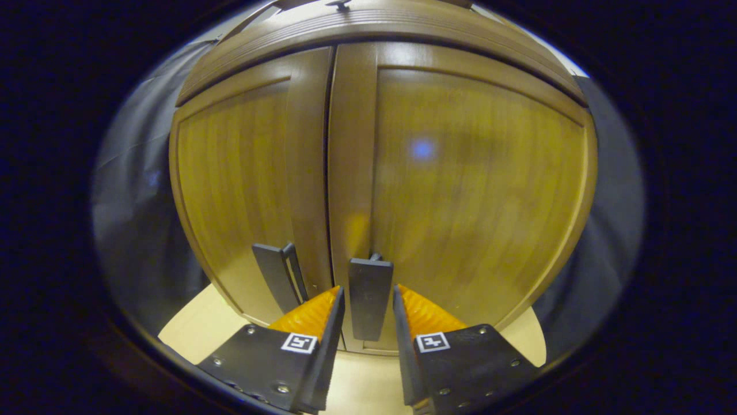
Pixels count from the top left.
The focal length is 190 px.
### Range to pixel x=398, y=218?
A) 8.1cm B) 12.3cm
B

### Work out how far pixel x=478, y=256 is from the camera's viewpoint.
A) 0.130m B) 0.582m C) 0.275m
A

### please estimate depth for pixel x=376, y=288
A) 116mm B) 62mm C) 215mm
A

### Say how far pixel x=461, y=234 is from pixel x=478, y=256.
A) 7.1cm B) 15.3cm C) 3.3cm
C

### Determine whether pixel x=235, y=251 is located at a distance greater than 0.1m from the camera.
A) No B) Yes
B

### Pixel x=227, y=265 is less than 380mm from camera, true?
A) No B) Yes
B

